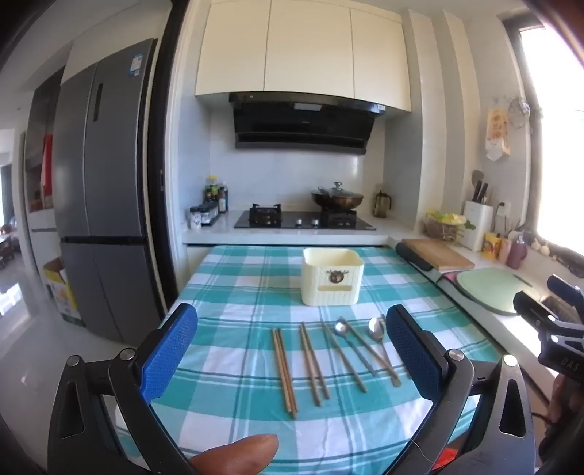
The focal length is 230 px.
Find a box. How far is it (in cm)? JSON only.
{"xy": [331, 277], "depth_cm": 57.7}
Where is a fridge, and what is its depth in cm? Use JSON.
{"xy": [100, 193], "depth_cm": 83.9}
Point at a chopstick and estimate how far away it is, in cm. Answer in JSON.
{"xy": [327, 330], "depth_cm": 50.0}
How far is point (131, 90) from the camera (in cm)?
69.3
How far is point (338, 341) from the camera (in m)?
0.471
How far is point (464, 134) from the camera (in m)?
0.847
